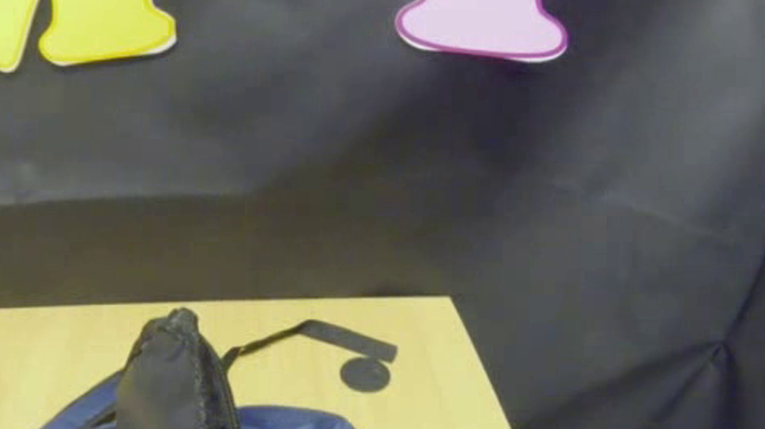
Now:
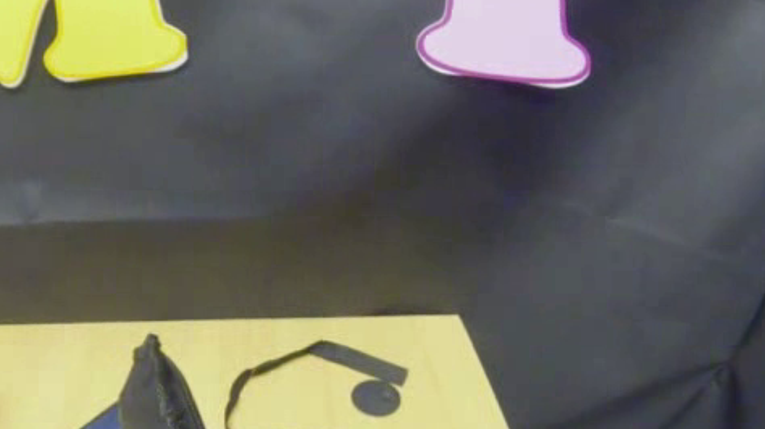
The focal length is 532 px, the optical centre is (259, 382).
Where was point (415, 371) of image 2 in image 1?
[405, 350]
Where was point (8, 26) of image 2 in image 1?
[6, 14]
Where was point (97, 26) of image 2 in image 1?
[90, 12]
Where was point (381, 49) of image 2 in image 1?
[363, 29]
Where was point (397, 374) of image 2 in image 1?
[387, 352]
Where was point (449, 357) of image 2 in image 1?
[441, 340]
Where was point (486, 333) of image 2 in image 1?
[478, 314]
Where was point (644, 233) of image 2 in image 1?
[632, 209]
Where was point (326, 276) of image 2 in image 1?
[315, 256]
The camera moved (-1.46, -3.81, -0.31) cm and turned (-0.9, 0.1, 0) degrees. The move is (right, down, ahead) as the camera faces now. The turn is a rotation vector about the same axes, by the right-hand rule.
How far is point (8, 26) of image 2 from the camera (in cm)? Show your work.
In image 1: (6, 14)
Lens distortion: too large to triangulate
Depth by eye ≈ 37.6 cm
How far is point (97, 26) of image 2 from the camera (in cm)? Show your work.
In image 1: (90, 12)
Lens distortion: too large to triangulate
Depth by eye ≈ 38.3 cm
